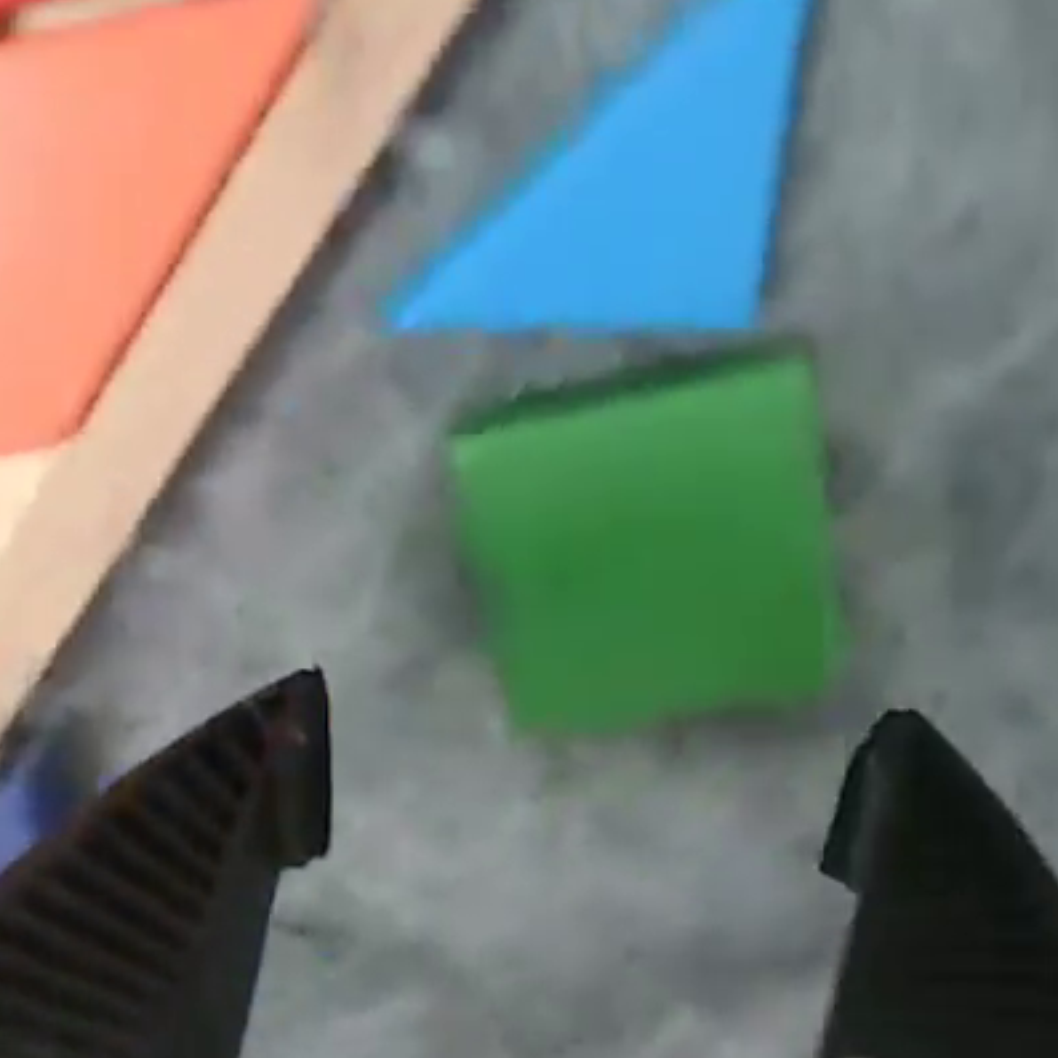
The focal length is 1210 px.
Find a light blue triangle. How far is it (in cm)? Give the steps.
Location: (638, 190)
Endpoints: (592, 110), (763, 279)
Span in pixels = sqrt((763 - 592)**2 + (279 - 110)**2) = 240 px
Physical span ~ 2.1 cm
Depth = focal length * physical span / span in pixels = 1210 * 2.1 / 240 = 10.6 cm
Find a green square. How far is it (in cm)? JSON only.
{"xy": [648, 536], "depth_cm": 12.1}
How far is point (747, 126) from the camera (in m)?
0.102
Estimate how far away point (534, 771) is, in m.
0.140
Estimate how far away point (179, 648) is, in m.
0.135
